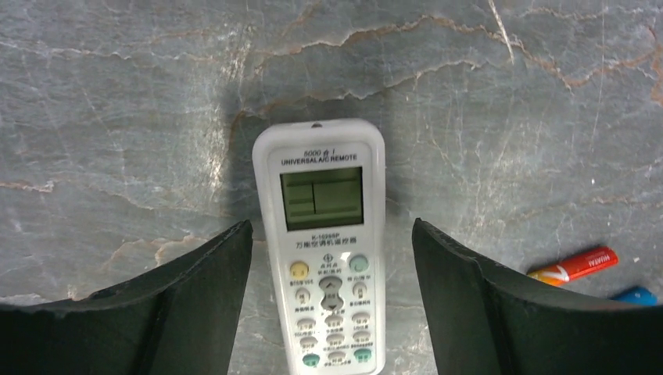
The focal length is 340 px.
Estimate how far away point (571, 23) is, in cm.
13.2
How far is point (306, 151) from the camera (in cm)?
12.1
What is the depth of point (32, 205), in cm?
14.2
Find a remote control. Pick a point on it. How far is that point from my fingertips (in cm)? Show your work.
Where the fingertips would meet: pixel (331, 232), depth ≈ 14.9 cm
Remote control: pixel (318, 159), depth ≈ 12.3 cm
Ahead = object depth − fingertip depth = 12.3 − 14.9 = -2.6 cm
Right of the fingertips ≈ -0.4 cm
Down from the fingertips ≈ -3.0 cm
Straight-line distance = √(ahead² + right² + down²) = √((-2.6)² + (-0.4)² + (-3.0)²) = 4.0 cm
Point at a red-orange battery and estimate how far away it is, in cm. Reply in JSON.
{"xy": [600, 258], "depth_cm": 17.0}
